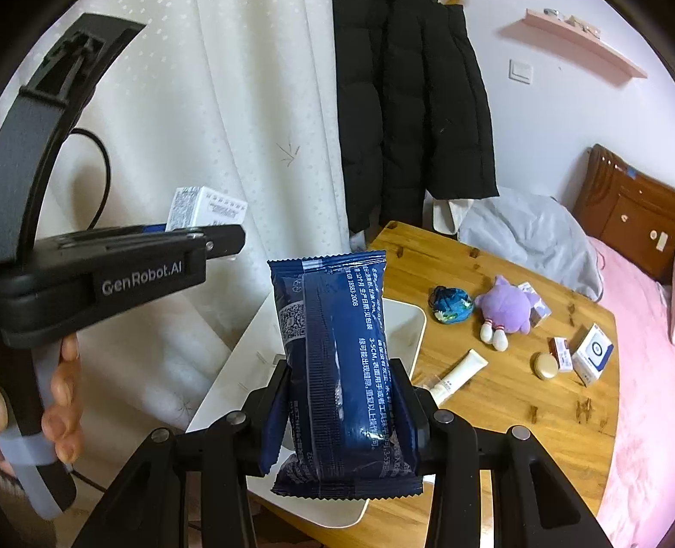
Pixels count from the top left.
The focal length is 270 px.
- Report the depth value at the surface at (508, 349).
- 14.8 inches
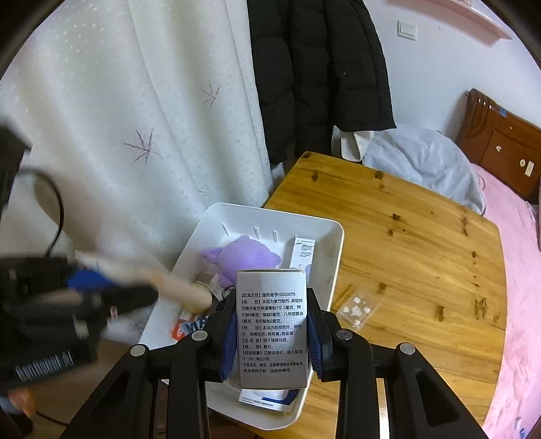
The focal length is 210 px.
- Report the depth value at the surface at (333, 268).
- 11.7 inches
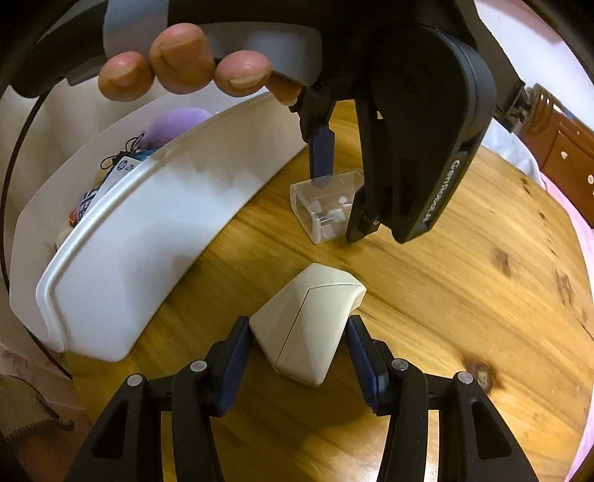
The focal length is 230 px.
- Report the depth value at the surface at (343, 452).
- 3.2 inches
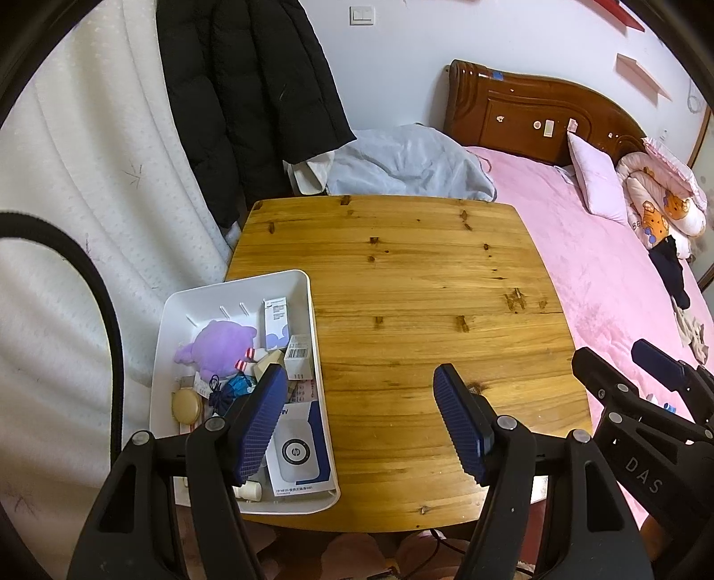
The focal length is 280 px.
- Report the depth value at the surface at (464, 128).
- 34.5 inches
